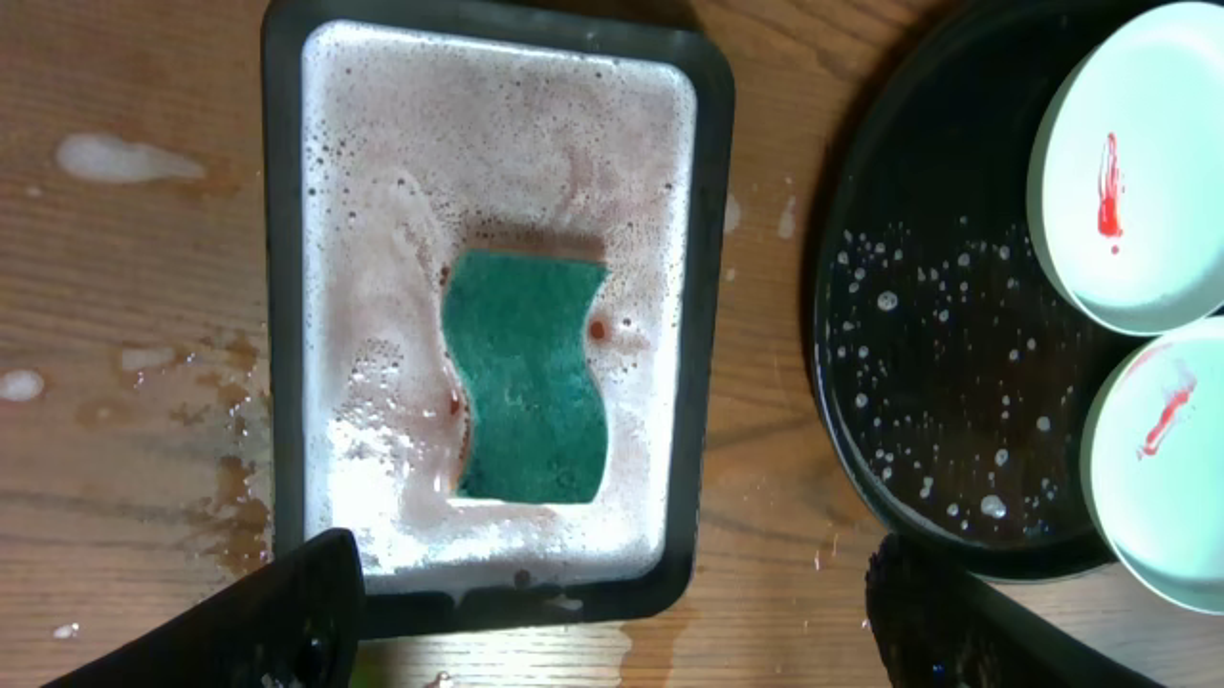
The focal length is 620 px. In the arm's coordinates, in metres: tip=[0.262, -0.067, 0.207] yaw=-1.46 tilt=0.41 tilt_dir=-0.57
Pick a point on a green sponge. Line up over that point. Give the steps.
Green sponge: at (517, 304)
Going straight down, the gripper lands at: (505, 363)
Offset right in the image ~ 0.006 m
Offset up in the image ~ 0.026 m
Image right, in the arm's axes = (cos(yaw), sin(yaw)) = (cos(-1.46), sin(-1.46)) = (0.111, -0.994)
Image up, in the arm's axes = (-sin(yaw), cos(yaw)) = (0.994, 0.111)
Move = offset right * image right + offset up * image up = 0.006 * (0.111, -0.994) + 0.026 * (0.994, 0.111) = (0.027, -0.003) m
New position = tip + move = (0.262, -0.067) + (0.027, -0.003) = (0.289, -0.070) m
Distance to move = sqrt(0.027**2 + (-0.003)**2) = 0.027 m
Lined up before the move (within 0.02 m)? 0.027 >= 0.02, so no
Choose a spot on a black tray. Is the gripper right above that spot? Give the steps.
Black tray: at (500, 608)
Going straight down, the gripper lands at: (505, 363)
Offset right in the image ~ -0.005 m
Offset up in the image ~ -0.122 m
Image right, in the arm's axes = (cos(yaw), sin(yaw)) = (cos(-1.46), sin(-1.46)) = (0.111, -0.994)
Image up, in the arm's axes = (-sin(yaw), cos(yaw)) = (0.994, 0.111)
Move = offset right * image right + offset up * image up = -0.005 * (0.111, -0.994) + (-0.122) * (0.994, 0.111) = (-0.122, -0.009) m
New position = tip + move = (0.262, -0.067) + (-0.122, -0.009) = (0.140, -0.076) m
Distance to move = sqrt((-0.122)**2 + (-0.009)**2) = 0.122 m
Lined up (within 0.02 m)? 0.122 >= 0.02, so no
